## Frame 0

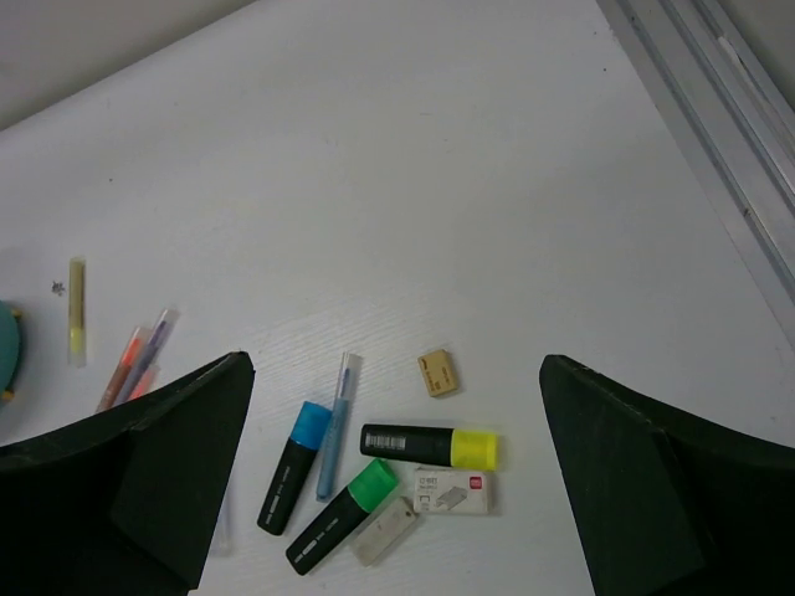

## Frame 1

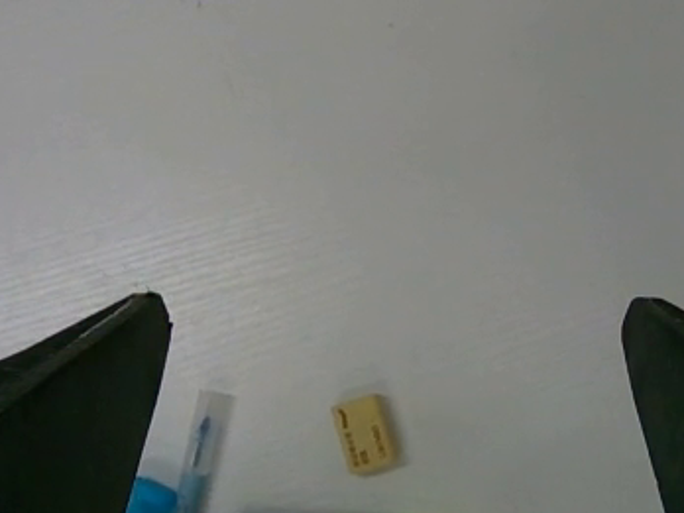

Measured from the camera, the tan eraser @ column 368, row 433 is 35 centimetres away.
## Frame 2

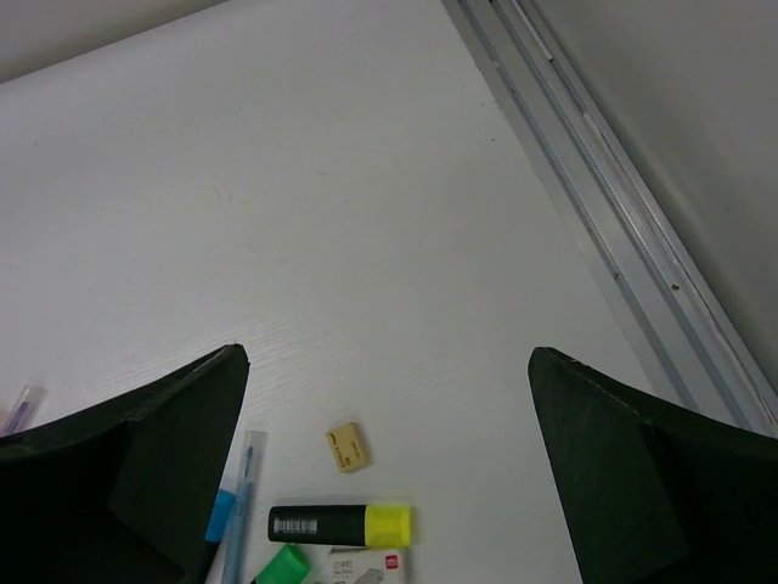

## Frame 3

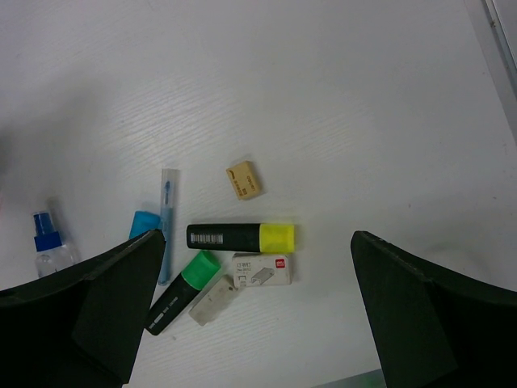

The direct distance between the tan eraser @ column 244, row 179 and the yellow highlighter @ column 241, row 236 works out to 5 centimetres.
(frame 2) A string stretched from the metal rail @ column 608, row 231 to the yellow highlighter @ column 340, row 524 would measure 33 centimetres.
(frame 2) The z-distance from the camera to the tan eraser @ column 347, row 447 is 36 centimetres.
